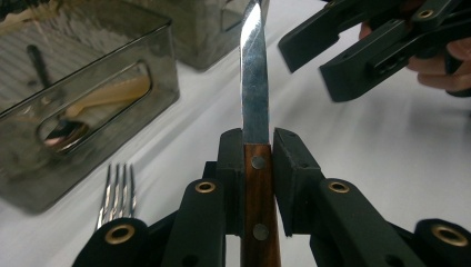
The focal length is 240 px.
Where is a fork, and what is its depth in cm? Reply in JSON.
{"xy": [118, 203], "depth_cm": 17.1}
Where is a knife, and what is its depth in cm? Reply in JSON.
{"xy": [260, 247], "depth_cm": 8.0}
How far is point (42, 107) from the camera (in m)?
0.130
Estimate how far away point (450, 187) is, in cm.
19.6
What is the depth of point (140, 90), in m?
0.187
